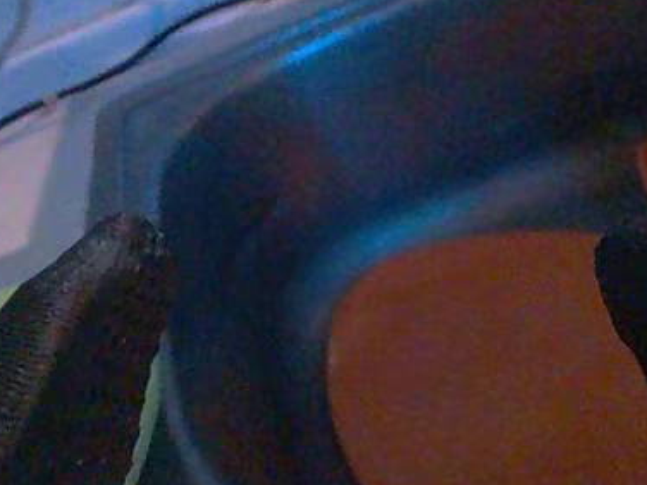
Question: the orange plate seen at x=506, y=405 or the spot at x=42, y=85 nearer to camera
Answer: orange plate seen at x=506, y=405

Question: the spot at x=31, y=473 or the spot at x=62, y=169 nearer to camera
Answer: spot at x=31, y=473

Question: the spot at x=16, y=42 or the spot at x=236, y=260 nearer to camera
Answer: spot at x=236, y=260

